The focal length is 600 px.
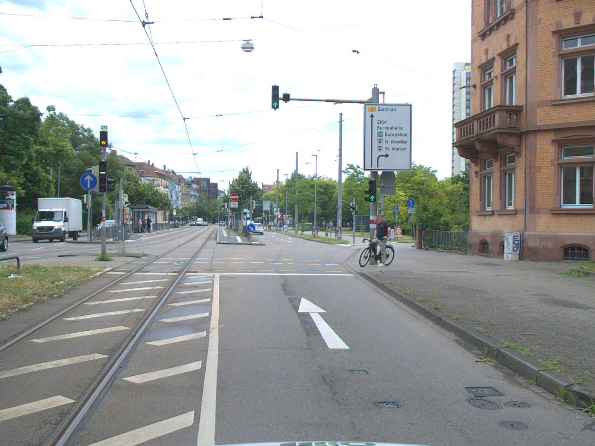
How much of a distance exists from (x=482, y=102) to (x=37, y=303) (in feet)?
69.8

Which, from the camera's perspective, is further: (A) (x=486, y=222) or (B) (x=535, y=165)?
(A) (x=486, y=222)

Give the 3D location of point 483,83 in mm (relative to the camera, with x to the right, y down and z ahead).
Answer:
(8111, -5794, 26161)

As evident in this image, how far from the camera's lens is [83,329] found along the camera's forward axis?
804cm

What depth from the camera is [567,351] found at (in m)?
6.59

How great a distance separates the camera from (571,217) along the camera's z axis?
2115 centimetres

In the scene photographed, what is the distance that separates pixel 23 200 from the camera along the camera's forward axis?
2255 inches

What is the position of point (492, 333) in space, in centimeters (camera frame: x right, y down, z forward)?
(238, 129, 736)

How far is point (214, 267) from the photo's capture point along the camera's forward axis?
62.3 ft

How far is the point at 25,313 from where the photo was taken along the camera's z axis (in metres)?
9.42

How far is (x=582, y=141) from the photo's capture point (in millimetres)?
20989

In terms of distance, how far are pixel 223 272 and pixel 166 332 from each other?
8990 mm

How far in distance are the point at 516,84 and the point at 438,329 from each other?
17.5 metres

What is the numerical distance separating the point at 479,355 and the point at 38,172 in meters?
56.5

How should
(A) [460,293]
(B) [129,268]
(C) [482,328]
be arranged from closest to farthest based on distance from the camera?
(C) [482,328] < (A) [460,293] < (B) [129,268]

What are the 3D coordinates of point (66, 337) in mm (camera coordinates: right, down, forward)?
(-2896, 1364, 7516)

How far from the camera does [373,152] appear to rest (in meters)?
22.4

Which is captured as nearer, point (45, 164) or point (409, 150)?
point (409, 150)

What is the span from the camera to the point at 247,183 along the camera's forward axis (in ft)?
194

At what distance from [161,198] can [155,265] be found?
60.5 meters

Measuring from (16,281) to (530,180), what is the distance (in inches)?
687

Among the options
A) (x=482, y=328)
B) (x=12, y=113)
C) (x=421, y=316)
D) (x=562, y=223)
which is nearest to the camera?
(x=482, y=328)

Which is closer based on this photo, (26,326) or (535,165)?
(26,326)
